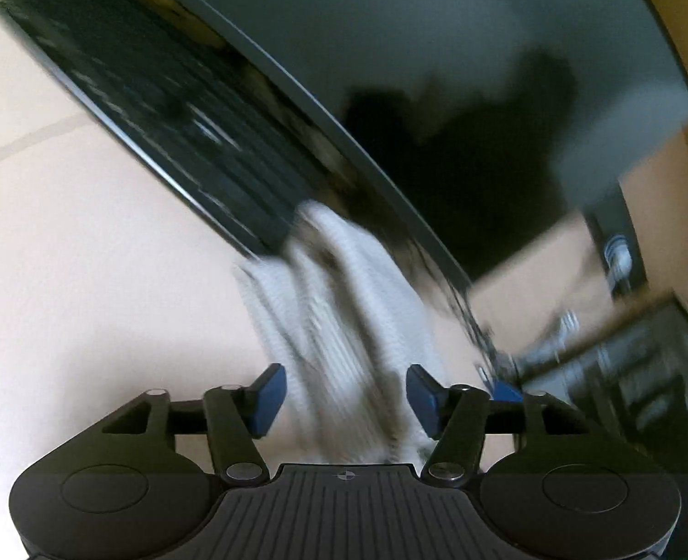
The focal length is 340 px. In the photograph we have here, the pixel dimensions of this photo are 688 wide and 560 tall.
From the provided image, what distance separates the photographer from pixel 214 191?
0.779 feet

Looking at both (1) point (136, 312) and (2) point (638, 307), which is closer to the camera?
(1) point (136, 312)

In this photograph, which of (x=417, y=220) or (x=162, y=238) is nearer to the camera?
(x=162, y=238)

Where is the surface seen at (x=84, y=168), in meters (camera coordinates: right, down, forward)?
(-0.180, -0.078, 0.178)

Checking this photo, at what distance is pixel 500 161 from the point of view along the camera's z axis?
0.275 metres

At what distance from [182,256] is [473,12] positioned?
0.306 m

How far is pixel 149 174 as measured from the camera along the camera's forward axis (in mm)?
223

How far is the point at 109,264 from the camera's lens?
0.557 ft

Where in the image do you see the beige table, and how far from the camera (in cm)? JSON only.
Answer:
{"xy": [92, 284], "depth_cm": 15.6}

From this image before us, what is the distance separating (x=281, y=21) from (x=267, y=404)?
291mm

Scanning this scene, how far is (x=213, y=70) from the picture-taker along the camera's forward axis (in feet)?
0.842

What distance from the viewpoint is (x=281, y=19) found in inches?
8.97

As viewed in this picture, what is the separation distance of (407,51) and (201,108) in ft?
0.581

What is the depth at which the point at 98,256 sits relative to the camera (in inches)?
6.53

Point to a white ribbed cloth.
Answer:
(344,307)

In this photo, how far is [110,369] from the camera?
0.143 meters

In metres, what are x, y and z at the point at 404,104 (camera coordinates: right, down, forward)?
(0.051, -0.149, 0.262)

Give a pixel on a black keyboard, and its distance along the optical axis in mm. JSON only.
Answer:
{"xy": [161, 124], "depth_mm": 216}

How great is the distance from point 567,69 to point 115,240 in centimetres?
38.9

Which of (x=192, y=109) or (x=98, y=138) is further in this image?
(x=192, y=109)
